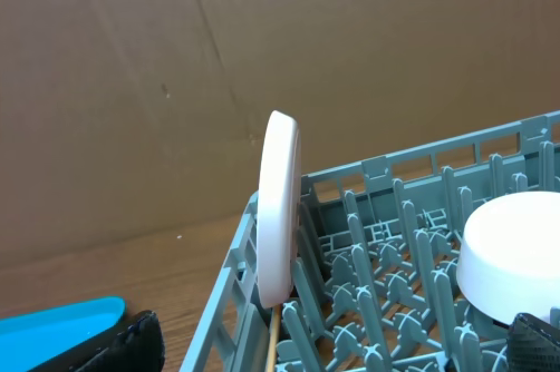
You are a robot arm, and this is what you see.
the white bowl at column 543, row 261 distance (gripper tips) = 185mm
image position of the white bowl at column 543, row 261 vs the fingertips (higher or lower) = higher
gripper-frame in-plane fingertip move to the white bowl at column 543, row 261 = right by 131mm, then down by 58mm
